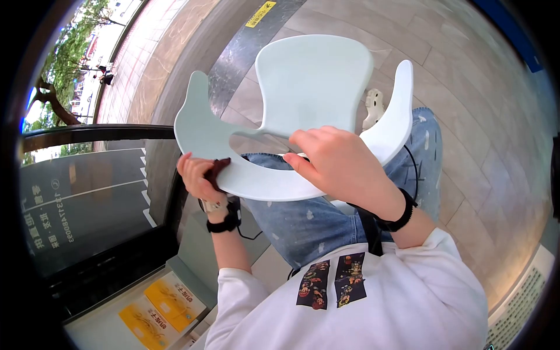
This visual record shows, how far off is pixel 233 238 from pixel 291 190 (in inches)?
7.59

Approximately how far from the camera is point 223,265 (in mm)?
349

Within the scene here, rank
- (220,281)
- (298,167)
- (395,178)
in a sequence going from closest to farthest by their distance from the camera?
(298,167), (220,281), (395,178)

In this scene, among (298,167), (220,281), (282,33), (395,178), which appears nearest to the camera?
(298,167)

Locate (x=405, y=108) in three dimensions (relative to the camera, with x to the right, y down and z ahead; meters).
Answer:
(0.170, -0.106, 0.217)

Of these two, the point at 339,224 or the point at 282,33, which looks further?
the point at 282,33

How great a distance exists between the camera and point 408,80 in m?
0.219

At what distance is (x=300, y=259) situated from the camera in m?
0.456

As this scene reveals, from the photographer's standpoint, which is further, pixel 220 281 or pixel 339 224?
pixel 339 224

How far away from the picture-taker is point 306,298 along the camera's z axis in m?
0.230

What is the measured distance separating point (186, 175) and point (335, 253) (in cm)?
35.2

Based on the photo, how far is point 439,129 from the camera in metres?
0.384

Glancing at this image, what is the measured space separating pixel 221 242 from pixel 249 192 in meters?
0.169

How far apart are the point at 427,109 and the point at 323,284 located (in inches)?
22.66

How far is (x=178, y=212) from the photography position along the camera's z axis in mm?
1429

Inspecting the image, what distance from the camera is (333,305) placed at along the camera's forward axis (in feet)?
0.733

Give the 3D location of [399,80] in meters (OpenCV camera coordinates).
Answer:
(0.193, -0.180, 0.249)

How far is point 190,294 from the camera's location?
0.783m

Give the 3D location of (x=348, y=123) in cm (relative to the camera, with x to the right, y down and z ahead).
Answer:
(15.9, -15.9, 48.0)

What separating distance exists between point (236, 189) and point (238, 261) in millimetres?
198

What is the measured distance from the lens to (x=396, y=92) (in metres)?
0.255

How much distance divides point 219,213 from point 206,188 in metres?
0.090
